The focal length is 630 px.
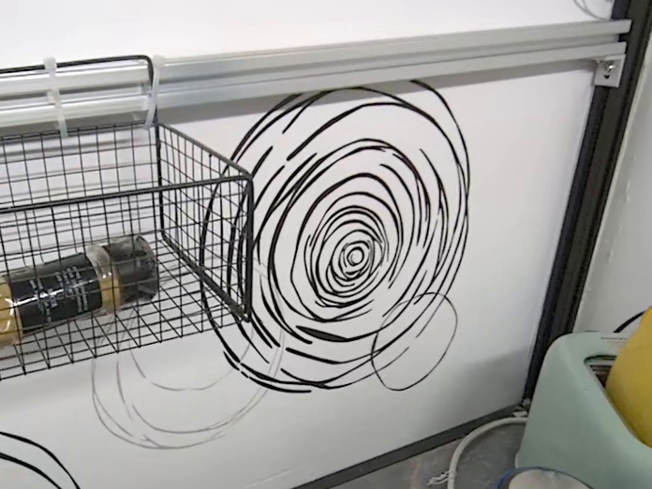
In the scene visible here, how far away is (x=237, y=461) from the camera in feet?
2.15

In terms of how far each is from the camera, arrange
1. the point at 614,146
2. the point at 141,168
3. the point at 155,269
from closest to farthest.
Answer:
the point at 155,269
the point at 141,168
the point at 614,146

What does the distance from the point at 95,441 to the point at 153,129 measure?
277mm

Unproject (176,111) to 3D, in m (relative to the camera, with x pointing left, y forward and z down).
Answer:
(0.122, 0.509, -0.097)

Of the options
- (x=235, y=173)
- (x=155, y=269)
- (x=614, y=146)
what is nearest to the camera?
(x=155, y=269)

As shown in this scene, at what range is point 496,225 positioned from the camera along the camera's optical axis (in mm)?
765

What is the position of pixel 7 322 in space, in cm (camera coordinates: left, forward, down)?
(17.5, 32.0, 3.9)

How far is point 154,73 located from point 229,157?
10.8 centimetres

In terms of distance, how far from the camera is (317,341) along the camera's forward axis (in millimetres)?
672

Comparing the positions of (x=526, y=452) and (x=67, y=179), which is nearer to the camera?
(x=67, y=179)

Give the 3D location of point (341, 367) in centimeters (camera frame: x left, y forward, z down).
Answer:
(-1.4, 70.2, 13.1)

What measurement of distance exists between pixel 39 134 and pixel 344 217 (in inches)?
12.01

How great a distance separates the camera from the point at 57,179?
0.45 m

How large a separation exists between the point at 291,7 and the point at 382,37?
95mm

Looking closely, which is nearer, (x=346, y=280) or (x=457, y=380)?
(x=346, y=280)

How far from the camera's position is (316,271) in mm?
644

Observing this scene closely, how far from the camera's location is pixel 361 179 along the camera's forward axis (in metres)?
0.64

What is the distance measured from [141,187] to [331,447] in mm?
387

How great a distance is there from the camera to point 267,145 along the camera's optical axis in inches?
22.39

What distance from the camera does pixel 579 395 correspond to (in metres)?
0.59

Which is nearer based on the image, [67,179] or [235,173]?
[67,179]

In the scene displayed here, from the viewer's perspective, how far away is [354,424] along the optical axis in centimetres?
73.9

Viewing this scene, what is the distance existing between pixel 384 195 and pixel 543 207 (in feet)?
0.77
